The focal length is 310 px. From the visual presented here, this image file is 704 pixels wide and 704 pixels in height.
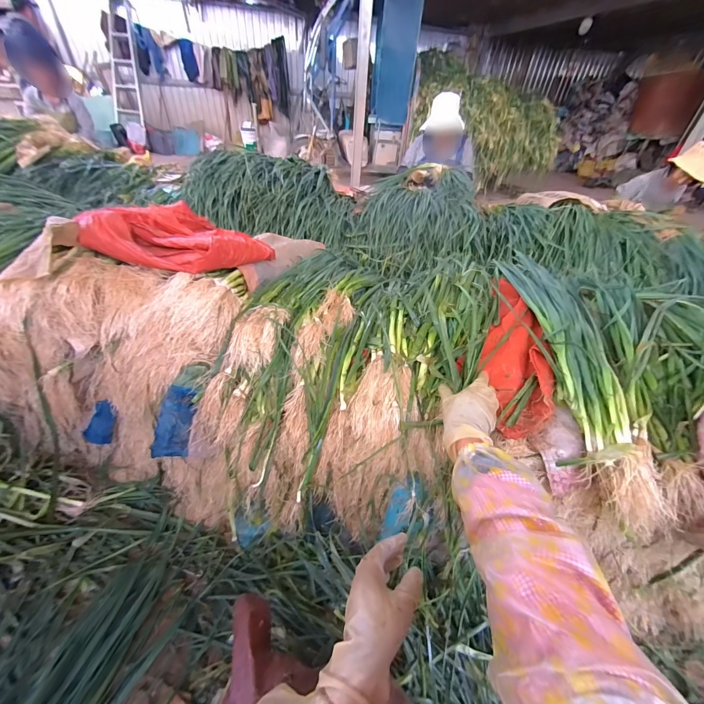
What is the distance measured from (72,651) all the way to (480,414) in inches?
35.58

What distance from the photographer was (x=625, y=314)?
0.688 m

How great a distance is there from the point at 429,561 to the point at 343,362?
0.486 meters

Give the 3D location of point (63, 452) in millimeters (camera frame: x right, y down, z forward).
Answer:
(-761, 265, 812)

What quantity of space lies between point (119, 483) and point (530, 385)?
3.540ft

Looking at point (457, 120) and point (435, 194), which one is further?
point (457, 120)

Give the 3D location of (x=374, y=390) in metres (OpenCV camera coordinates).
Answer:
(0.044, 0.076, 0.604)

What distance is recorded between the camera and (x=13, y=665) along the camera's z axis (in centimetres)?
59.9

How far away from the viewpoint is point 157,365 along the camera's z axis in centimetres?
69.8

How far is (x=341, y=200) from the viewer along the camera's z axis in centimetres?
156.9

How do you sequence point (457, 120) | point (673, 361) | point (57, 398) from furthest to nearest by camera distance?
point (457, 120) → point (57, 398) → point (673, 361)

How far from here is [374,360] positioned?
650 mm

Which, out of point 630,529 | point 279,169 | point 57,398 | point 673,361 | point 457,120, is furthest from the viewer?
point 457,120

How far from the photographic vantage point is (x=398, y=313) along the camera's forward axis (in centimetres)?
73.9

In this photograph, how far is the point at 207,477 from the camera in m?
0.739

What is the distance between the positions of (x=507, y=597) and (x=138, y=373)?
789 mm

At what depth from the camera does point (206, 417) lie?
2.198ft

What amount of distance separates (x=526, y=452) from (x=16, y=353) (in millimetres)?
1046

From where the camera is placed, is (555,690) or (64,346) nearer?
(555,690)

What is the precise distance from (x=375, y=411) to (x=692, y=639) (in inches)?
36.81

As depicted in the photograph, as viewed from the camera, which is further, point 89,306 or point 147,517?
point 147,517

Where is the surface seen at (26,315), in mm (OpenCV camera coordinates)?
(-673, -76, 636)

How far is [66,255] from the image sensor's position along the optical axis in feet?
2.307
